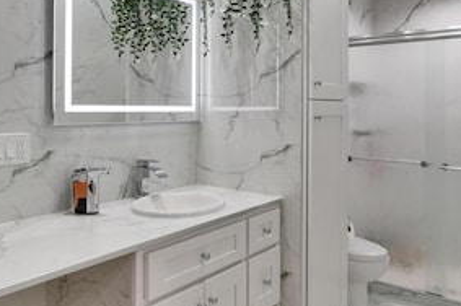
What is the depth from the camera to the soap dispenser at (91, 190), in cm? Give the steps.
Edges: (89, 167), (89, 214)
Physical size parallel to the image plane ≈ 18.9 cm
Size in the image = 214 − 167 = 47 px
Focal length ≈ 440 px
Distance = focal length × physical size ÷ size in the image = 440 × 18.9 ÷ 47 = 176.9 cm
